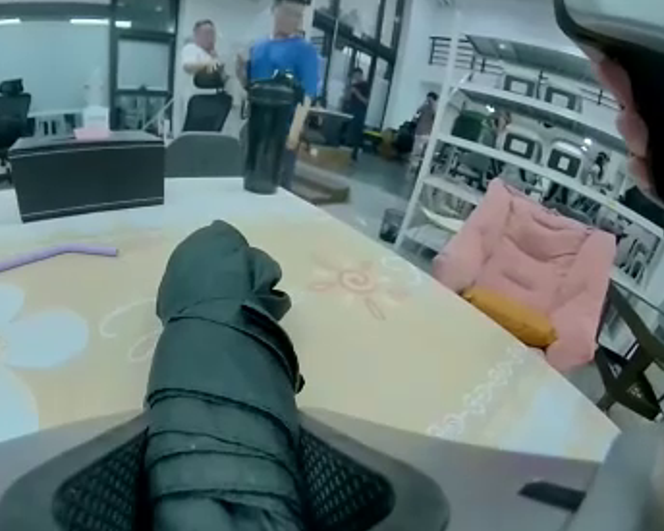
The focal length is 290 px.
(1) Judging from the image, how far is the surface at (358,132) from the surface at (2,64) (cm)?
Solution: 575.4
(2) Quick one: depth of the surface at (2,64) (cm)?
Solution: 154.0
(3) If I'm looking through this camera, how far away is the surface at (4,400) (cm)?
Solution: 8.3
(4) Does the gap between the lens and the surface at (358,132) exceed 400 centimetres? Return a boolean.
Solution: true
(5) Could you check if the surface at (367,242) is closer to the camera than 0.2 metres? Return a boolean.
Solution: false
